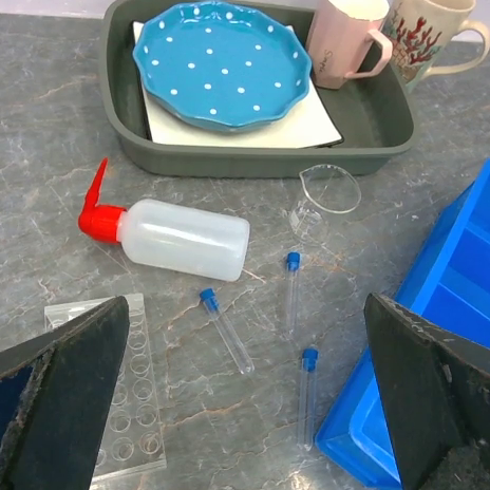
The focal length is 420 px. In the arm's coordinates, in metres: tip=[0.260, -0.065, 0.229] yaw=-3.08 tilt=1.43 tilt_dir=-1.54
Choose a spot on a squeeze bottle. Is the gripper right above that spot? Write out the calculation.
Squeeze bottle: at (162, 234)
Going straight down, the gripper lands at: (199, 418)
Error right in the image ≈ -0.044 m
Error up in the image ≈ 0.135 m
Image right, in the arm's axes = (cos(yaw), sin(yaw)) = (cos(-3.08), sin(-3.08)) = (-0.998, -0.062)
Image up, in the arm's axes = (-sin(yaw), cos(yaw)) = (0.062, -0.998)
Move = error right × image right + error up × image up = -0.044 × (-0.998, -0.062) + 0.135 × (0.062, -0.998) = (0.052, -0.132) m
Target = tip + move = (0.260, -0.065) + (0.052, -0.132) = (0.312, -0.197) m
Distance to move = √(0.052² + (-0.132)²) = 0.142 m
Lined up (within 0.02 m)? 0.142 ≥ 0.02, so no
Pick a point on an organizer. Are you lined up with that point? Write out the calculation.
Organizer: at (131, 449)
Going straight down, the gripper lands at: (199, 418)
Error right in the image ≈ -0.051 m
Error up in the image ≈ -0.024 m
Image right, in the arm's axes = (cos(yaw), sin(yaw)) = (cos(-3.08), sin(-3.08)) = (-0.998, -0.062)
Image up, in the arm's axes = (-sin(yaw), cos(yaw)) = (0.062, -0.998)
Move = error right × image right + error up × image up = -0.051 × (-0.998, -0.062) + (-0.024) × (0.062, -0.998) = (0.049, 0.027) m
Target = tip + move = (0.260, -0.065) + (0.049, 0.027) = (0.309, -0.038) m
Distance to move = √(0.049² + 0.027²) = 0.056 m
Lined up (within 0.02 m)? 0.056 ≥ 0.02, so no
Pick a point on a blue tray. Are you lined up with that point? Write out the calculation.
Blue tray: at (222, 66)
Going straight down, the gripper lands at: (199, 418)
Error right in the image ≈ -0.001 m
Error up in the image ≈ 0.370 m
Image right, in the arm's axes = (cos(yaw), sin(yaw)) = (cos(-3.08), sin(-3.08)) = (-0.998, -0.062)
Image up, in the arm's axes = (-sin(yaw), cos(yaw)) = (0.062, -0.998)
Move = error right × image right + error up × image up = -0.001 × (-0.998, -0.062) + 0.370 × (0.062, -0.998) = (0.024, -0.369) m
Target = tip + move = (0.260, -0.065) + (0.024, -0.369) = (0.284, -0.434) m
Distance to move = √(0.024² + (-0.369)²) = 0.370 m
Lined up (within 0.02 m)? 0.370 ≥ 0.02, so no
